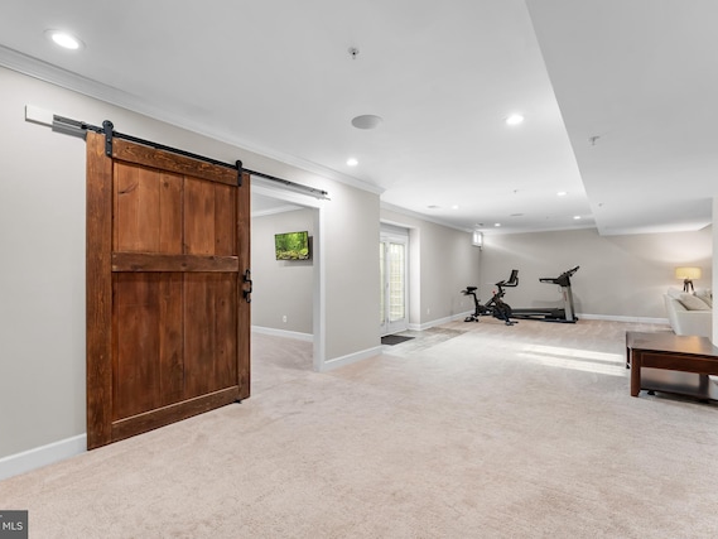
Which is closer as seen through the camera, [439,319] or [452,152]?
[452,152]

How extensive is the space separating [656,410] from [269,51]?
4.17 metres

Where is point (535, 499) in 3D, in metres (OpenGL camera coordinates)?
(0.93, -1.22, -1.95)

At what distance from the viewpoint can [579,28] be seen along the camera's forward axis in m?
1.54

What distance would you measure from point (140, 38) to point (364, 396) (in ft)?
10.6

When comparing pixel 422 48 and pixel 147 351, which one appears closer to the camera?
pixel 422 48

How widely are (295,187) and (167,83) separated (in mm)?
1703

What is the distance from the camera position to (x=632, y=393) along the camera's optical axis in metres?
3.61

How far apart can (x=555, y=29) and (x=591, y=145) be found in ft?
5.88

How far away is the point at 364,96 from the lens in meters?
2.62

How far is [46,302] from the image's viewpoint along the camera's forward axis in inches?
87.4

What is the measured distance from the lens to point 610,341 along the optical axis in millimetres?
6521

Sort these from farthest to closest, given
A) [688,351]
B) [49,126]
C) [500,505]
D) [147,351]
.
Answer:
1. [688,351]
2. [147,351]
3. [49,126]
4. [500,505]

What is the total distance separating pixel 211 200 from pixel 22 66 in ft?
4.64

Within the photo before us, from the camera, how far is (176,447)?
8.05 ft

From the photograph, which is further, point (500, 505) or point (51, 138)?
point (51, 138)

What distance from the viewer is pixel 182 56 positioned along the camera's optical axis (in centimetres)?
212

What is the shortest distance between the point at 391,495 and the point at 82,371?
2.16m

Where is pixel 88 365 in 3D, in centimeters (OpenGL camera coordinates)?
(-184, -65, -237)

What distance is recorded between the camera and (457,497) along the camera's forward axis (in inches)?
76.7

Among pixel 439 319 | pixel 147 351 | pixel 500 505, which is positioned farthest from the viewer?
pixel 439 319

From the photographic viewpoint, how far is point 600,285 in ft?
31.6

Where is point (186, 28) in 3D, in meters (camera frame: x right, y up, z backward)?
(-0.92, 1.28, -1.87)
